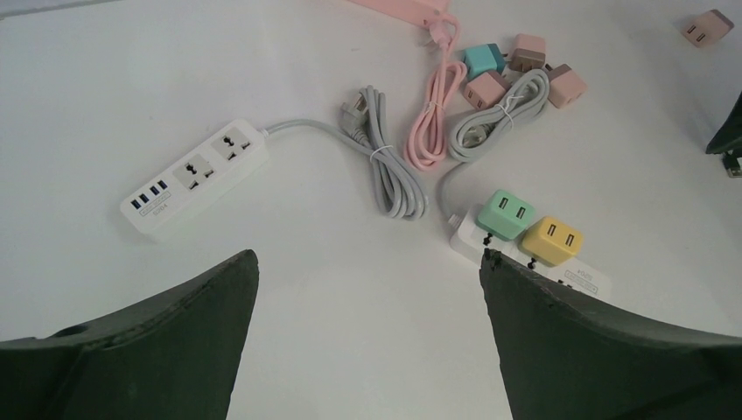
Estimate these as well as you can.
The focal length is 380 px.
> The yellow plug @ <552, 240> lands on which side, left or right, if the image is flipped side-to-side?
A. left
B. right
A
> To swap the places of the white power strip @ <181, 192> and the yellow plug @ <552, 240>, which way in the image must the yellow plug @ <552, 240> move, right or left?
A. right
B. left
B
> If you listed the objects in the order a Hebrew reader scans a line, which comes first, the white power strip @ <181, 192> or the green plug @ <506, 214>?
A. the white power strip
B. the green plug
B
